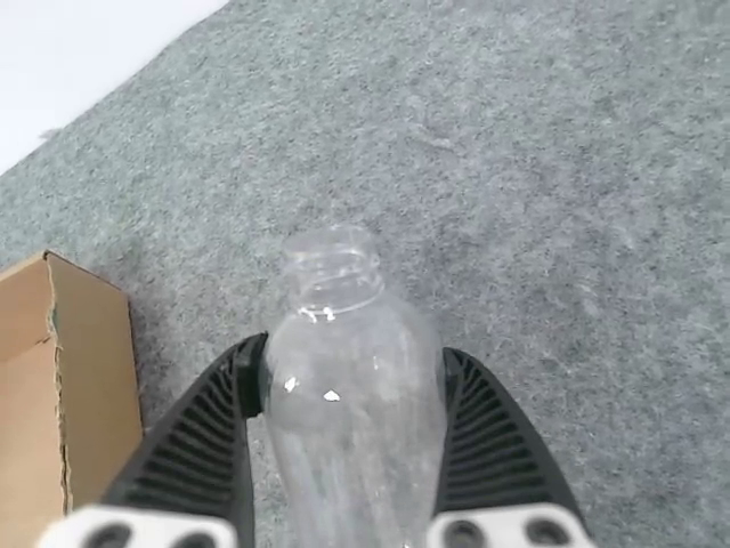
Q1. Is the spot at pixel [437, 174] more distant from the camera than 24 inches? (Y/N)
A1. N

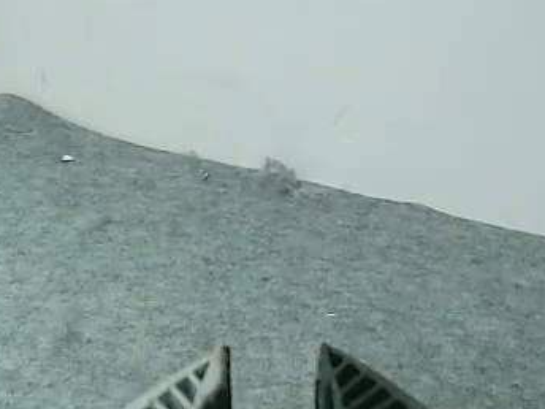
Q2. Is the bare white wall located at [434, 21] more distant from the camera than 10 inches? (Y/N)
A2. Y

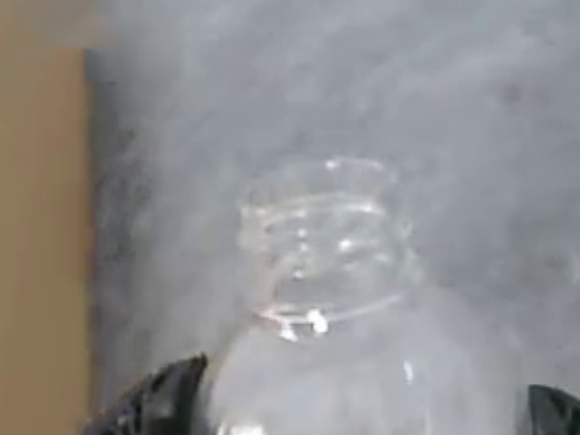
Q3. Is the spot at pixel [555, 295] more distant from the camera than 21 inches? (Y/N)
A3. N

